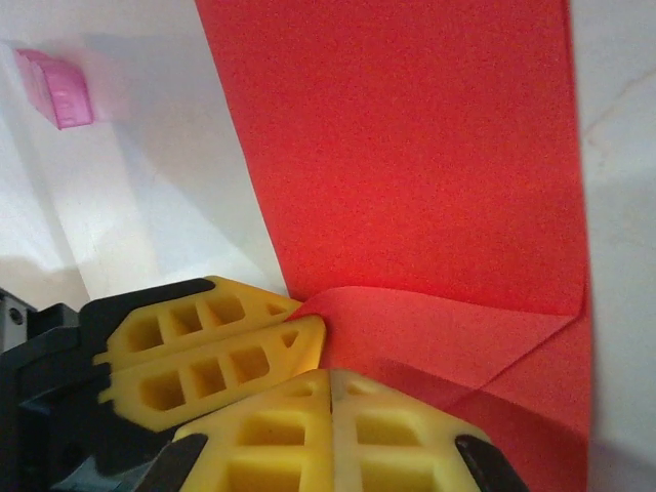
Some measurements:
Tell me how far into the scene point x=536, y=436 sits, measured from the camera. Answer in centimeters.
Around 9 cm.
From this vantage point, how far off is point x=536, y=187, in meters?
Approximately 0.07 m.
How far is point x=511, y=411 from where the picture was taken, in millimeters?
92 mm.
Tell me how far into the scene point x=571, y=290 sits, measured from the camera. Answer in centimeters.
Point x=571, y=290 sits about 7 cm away.
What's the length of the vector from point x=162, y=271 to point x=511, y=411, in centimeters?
They're about 23 cm apart.
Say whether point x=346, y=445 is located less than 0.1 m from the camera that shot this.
Yes.
